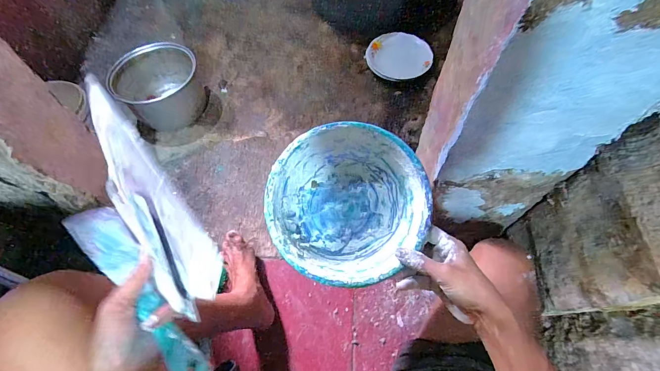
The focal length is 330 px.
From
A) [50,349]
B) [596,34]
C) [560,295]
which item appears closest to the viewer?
[596,34]

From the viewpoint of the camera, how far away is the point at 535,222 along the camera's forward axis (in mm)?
552

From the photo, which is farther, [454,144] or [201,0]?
[201,0]

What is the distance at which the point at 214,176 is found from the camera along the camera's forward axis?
36.73 inches

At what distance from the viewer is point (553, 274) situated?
0.51 meters

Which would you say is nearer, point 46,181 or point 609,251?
point 609,251

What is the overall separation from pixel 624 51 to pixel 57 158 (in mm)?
815

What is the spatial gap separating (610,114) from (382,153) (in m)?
0.25

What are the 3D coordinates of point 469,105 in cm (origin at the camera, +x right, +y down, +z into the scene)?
(15.8, -9.1, 37.8)

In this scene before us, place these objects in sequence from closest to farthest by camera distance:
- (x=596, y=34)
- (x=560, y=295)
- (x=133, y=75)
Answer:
1. (x=596, y=34)
2. (x=560, y=295)
3. (x=133, y=75)

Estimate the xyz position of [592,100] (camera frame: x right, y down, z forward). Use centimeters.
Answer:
(26.6, -8.6, 33.8)

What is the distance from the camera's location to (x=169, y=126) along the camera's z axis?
3.340ft

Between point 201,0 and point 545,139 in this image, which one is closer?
point 545,139

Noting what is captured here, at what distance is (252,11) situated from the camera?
130.4cm

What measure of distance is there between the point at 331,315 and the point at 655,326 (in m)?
0.52

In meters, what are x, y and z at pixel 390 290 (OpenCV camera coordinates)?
(0.134, 0.234, 0.744)

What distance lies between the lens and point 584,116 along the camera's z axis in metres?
0.36

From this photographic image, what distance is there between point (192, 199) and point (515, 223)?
0.76 meters

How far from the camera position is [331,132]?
0.43 meters

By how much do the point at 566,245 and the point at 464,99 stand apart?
0.28 meters

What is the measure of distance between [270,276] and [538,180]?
0.56 m

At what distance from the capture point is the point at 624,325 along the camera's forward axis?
0.43 m

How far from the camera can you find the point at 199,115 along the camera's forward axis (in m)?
1.05
